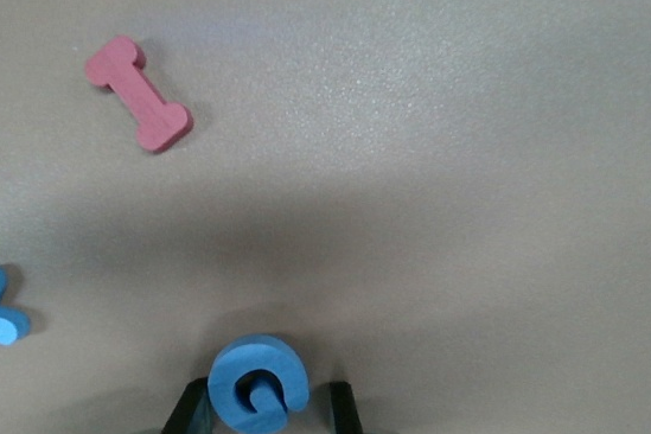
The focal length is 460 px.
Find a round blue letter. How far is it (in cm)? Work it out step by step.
Location: (259, 384)
Edges: (220, 419), (293, 350)
Apparent span = √((293 - 220)² + (419 - 350)²) = 100 px
True span ≈ 3.2 cm
Distance = focal length × true span / apparent span = 460 × 3.2 / 100 = 14.7 cm
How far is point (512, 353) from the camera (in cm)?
14.9
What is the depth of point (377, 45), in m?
0.134
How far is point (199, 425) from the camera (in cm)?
14.3
